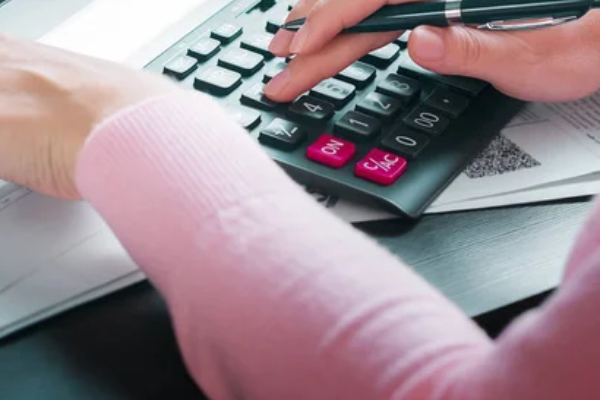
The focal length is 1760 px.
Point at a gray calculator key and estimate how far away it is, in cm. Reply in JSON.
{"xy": [441, 79], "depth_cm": 71.0}
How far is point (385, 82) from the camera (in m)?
0.70
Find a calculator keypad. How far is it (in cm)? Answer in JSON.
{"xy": [335, 107], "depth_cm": 69.3}
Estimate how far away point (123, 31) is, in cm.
75.7
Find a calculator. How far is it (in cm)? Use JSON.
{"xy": [234, 65], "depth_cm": 71.4}
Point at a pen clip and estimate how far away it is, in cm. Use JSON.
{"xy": [526, 24], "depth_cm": 70.4}
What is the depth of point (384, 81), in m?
0.71
